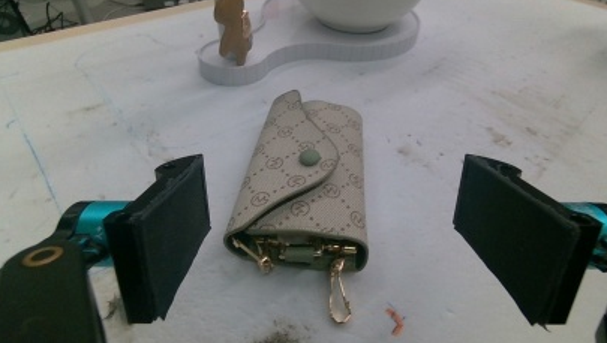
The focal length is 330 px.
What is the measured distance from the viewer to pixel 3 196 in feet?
0.571

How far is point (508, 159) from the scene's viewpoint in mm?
217

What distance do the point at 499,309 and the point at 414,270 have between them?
0.039 metres

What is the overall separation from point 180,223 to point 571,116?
310 millimetres

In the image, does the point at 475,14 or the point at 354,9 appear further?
the point at 475,14

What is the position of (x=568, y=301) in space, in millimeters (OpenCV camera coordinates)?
(56, 28, 68)

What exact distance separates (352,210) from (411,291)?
0.150 feet

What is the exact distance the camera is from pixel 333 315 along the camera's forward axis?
0.138 metres

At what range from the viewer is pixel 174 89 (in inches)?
9.99

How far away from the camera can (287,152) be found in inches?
6.64

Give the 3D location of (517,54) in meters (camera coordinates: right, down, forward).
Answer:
(0.224, -0.122, 0.337)

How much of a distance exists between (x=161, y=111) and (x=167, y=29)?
5.71 inches

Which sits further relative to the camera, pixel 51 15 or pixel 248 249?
pixel 51 15

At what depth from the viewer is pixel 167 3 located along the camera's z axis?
75.23 inches

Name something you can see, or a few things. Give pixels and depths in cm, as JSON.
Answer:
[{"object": "pouch", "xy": [307, 181], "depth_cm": 15.1}]

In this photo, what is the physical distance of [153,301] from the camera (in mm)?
70

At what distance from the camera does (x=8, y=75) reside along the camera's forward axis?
255mm

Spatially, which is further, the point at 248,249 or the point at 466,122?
the point at 466,122
